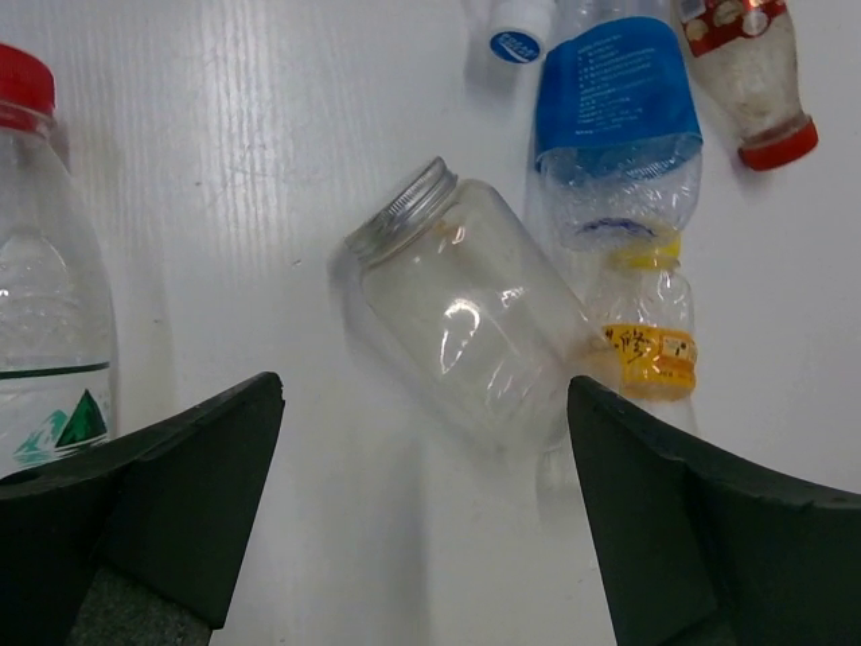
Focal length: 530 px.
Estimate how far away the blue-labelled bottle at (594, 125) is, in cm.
25.8
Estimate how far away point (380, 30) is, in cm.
25.3
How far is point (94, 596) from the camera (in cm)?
7.1
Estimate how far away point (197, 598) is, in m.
0.100
